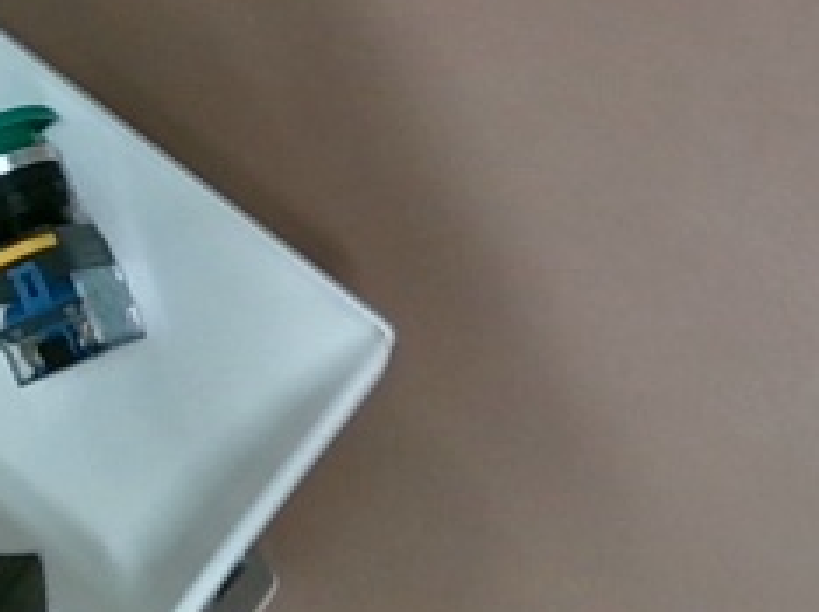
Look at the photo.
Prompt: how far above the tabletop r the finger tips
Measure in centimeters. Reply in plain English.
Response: The drop is 33.4 centimeters.

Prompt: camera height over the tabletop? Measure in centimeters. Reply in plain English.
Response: It's 50.0 centimeters up.

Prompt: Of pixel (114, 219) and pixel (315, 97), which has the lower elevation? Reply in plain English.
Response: It's pixel (315, 97).

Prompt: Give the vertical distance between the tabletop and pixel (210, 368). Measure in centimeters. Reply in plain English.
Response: Its height is 6.9 centimeters.

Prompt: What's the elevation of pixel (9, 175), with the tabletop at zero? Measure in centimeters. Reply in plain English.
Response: It's 11.3 centimeters up.

